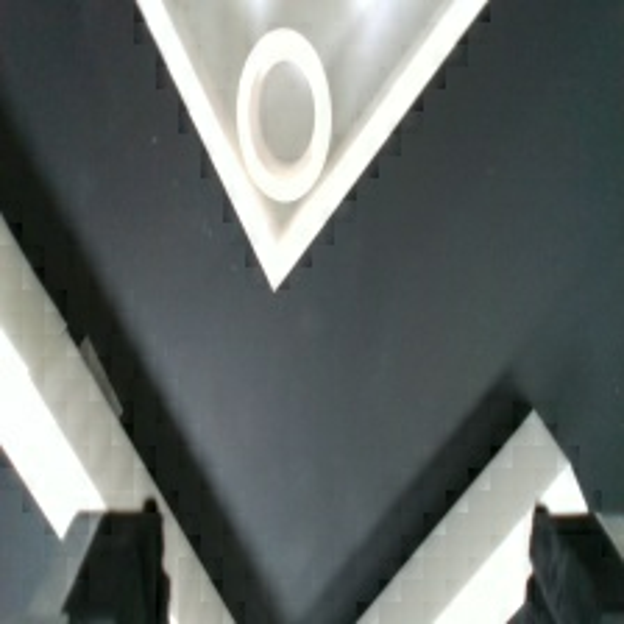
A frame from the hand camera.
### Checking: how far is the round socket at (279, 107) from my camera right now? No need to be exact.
around 18 cm

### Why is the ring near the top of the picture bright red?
The ring near the top is white, not red.

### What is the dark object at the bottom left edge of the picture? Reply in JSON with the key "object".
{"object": "gripper finger"}

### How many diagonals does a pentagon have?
Five diagonals

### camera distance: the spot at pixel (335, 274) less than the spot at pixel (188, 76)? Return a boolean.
false

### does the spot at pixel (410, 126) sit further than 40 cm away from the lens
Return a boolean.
false

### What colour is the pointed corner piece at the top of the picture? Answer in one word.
White

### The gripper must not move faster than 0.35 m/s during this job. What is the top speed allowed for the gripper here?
0.35 m/s

